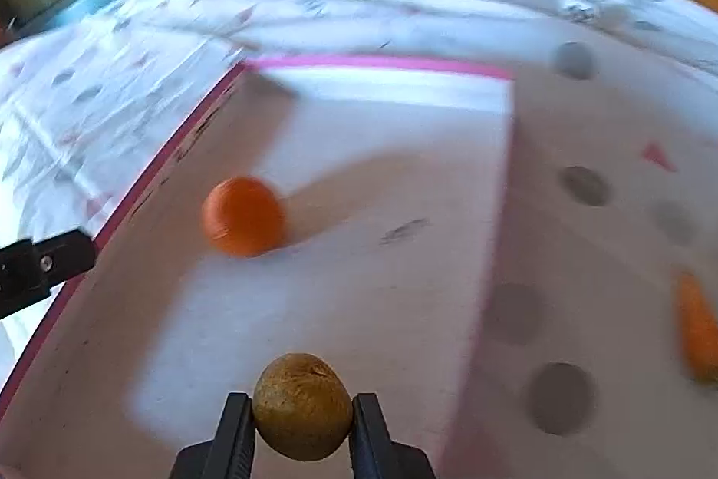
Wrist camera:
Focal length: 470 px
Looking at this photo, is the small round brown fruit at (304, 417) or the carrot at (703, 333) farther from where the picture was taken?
carrot
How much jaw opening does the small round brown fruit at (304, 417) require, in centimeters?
2.3
